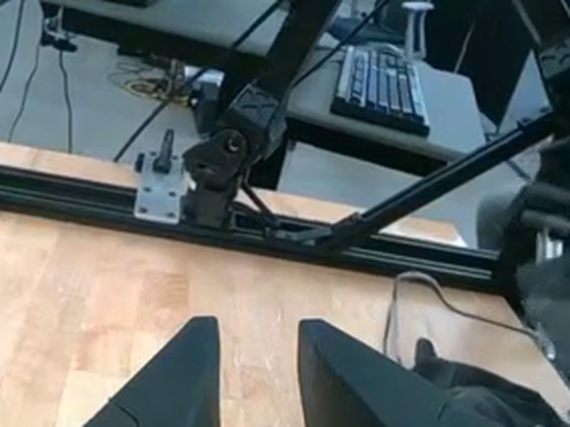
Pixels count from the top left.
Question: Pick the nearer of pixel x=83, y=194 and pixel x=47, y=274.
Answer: pixel x=47, y=274

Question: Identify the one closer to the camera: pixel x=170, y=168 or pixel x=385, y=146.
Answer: pixel x=170, y=168

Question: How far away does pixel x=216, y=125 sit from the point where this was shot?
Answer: approximately 27.3 in

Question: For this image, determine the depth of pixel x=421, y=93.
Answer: approximately 50.2 in

